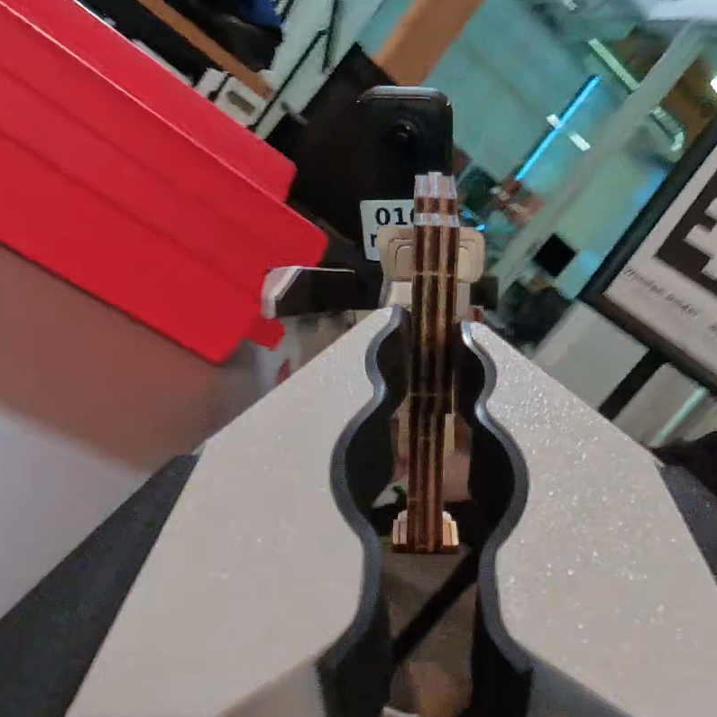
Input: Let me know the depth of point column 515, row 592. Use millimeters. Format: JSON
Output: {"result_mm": 74}
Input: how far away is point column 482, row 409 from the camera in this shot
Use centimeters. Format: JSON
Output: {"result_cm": 10.4}
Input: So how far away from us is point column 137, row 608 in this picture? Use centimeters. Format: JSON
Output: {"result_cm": 7.7}
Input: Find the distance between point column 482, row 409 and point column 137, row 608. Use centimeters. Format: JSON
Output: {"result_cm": 5.2}
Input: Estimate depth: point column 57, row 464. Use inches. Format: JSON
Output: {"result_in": 10.9}
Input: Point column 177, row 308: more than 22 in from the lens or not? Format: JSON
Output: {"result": false}
